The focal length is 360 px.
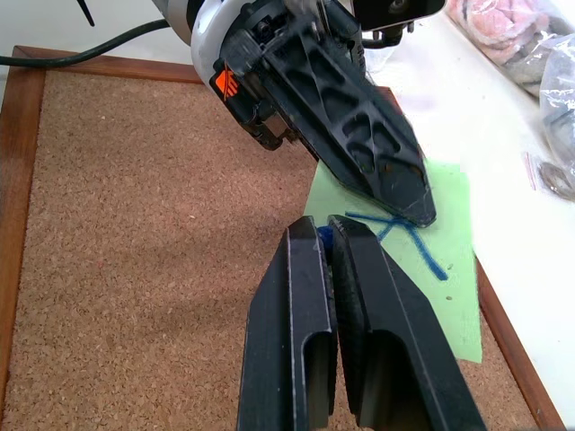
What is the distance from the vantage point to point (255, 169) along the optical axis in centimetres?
23.8

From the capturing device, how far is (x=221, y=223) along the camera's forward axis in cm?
20.8

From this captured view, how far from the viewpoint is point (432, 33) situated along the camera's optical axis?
0.474 metres

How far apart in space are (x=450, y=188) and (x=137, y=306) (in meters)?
0.147

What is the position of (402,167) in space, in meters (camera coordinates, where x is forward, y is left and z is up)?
(0.112, -0.038, 0.015)

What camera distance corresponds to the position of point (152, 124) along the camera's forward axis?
0.232 m

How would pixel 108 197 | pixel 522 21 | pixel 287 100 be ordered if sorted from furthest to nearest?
pixel 522 21 → pixel 108 197 → pixel 287 100

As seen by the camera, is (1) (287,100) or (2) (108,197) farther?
(2) (108,197)

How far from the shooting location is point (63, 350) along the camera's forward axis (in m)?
0.152

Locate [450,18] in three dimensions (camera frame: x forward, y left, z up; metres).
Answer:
(0.518, -0.247, 0.290)

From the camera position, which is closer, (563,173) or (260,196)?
(260,196)

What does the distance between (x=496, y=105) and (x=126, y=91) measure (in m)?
0.408

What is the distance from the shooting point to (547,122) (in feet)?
1.315

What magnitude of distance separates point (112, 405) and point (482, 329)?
21.5cm

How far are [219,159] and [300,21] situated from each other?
0.405ft

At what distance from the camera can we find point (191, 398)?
15.7 centimetres

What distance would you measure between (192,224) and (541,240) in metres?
0.300

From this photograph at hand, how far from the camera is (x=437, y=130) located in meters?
0.353

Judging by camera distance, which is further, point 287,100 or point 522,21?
point 522,21

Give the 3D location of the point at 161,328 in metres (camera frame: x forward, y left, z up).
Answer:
(0.168, 0.058, -0.054)

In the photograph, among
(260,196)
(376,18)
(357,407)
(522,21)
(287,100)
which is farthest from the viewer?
(522,21)

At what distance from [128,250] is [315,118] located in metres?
0.122

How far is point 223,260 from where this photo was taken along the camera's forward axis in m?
0.196
